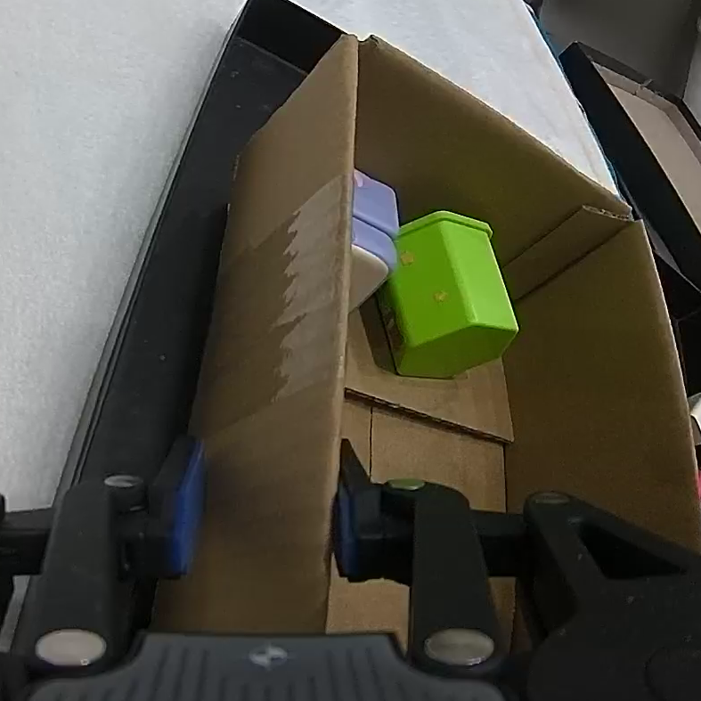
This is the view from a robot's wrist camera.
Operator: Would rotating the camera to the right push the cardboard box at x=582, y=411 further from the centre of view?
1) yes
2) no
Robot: 2
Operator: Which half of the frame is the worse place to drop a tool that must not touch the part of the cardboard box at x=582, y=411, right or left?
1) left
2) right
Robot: 2
